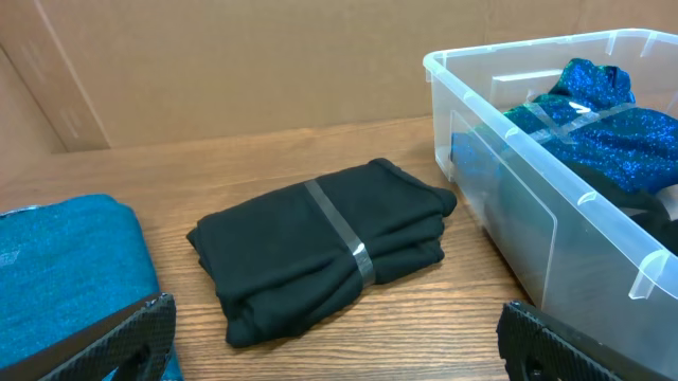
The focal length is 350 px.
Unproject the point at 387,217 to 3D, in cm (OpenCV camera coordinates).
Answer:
(4.3, 2.4, 32.0)

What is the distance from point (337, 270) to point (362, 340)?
0.185 feet

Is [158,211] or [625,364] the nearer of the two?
[625,364]

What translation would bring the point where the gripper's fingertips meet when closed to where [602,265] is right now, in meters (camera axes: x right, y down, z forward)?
(0.135, 0.004, 0.080)

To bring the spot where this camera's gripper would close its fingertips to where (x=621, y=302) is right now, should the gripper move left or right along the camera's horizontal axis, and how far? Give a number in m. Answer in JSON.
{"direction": "right", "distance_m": 0.139}

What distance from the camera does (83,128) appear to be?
2.027ft

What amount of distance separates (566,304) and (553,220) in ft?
0.186

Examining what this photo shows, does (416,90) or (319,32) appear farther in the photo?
(416,90)

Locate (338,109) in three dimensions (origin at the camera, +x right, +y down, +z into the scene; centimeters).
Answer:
(-0.4, -14.5, 60.5)

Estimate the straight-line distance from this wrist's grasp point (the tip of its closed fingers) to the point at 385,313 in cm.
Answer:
20.1

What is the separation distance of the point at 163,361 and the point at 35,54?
69.1 cm

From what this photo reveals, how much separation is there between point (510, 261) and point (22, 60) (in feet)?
2.501

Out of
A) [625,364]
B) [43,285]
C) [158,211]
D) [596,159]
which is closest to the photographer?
[625,364]

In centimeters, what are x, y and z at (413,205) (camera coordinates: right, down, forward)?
(7.0, 1.3, 33.2)

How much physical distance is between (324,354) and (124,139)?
579 mm

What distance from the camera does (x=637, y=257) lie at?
14.2cm

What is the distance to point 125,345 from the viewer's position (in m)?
0.074

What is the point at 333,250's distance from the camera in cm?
29.2

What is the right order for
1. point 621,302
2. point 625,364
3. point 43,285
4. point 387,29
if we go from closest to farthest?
1. point 625,364
2. point 621,302
3. point 43,285
4. point 387,29

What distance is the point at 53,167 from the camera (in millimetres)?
589

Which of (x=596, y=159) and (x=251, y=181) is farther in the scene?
(x=251, y=181)

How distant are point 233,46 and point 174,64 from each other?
104mm

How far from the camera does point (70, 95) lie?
23.02 inches

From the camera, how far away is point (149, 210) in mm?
448

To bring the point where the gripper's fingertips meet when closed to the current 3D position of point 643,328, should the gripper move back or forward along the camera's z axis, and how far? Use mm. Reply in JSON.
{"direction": "forward", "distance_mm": 62}

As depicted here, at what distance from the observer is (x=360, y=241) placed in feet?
0.975

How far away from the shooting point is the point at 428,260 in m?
0.306
